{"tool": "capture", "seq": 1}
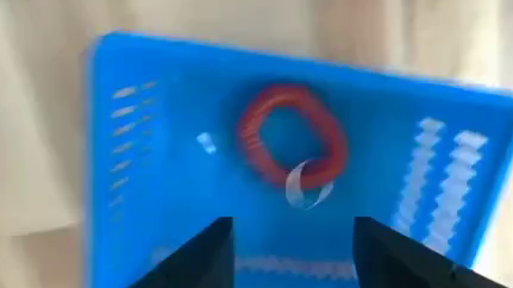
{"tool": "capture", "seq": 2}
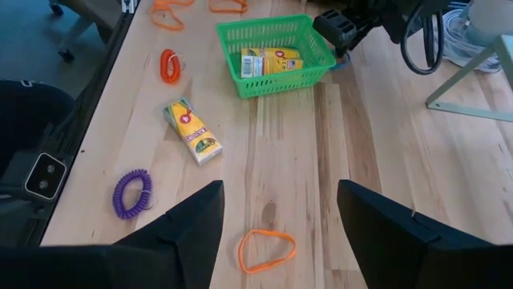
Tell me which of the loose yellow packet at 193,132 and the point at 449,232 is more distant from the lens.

loose yellow packet at 193,132

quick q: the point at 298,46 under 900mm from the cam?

Yes.

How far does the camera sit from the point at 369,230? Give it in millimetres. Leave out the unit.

81

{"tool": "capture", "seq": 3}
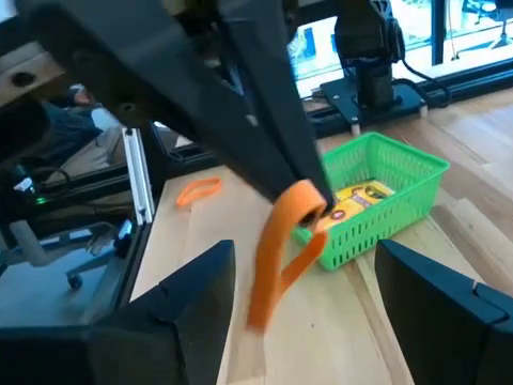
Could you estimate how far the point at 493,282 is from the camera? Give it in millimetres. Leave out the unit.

258

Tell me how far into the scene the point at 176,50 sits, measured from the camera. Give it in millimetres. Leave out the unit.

88

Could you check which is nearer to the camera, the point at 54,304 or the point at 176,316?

point at 176,316

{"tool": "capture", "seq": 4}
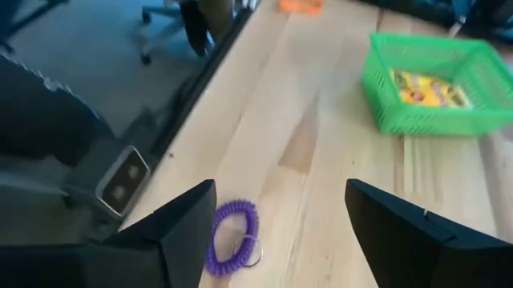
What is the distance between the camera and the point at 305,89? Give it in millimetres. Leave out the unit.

311

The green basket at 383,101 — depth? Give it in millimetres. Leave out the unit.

274

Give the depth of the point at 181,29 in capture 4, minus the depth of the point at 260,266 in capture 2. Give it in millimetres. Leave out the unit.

1190

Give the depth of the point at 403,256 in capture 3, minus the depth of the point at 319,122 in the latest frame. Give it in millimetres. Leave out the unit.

-198

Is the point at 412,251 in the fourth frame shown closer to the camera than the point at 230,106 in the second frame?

Yes.

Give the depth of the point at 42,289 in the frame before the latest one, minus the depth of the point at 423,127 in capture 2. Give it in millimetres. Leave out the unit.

1339

